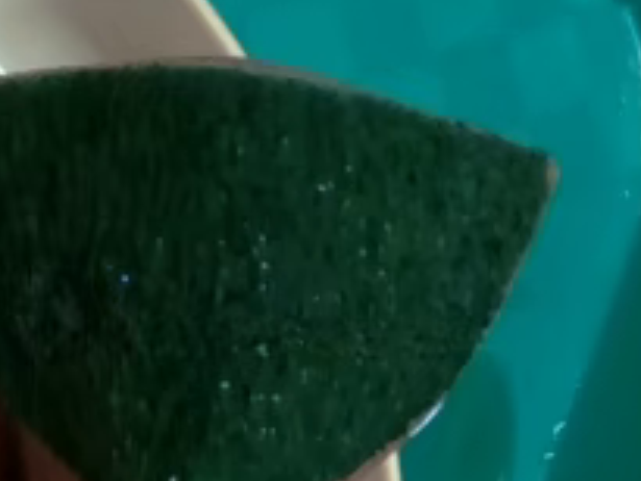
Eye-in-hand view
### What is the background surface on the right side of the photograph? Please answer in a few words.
A wet, glossy turquoise surface.

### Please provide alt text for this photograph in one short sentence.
A close-up of a dark green scouring pad in front of a pale object and a wet turquoise surface.

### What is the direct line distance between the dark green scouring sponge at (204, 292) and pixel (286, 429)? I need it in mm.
12mm.

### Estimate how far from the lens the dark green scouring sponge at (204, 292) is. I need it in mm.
78mm.

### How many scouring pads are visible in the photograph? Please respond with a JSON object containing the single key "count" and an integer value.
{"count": 1}

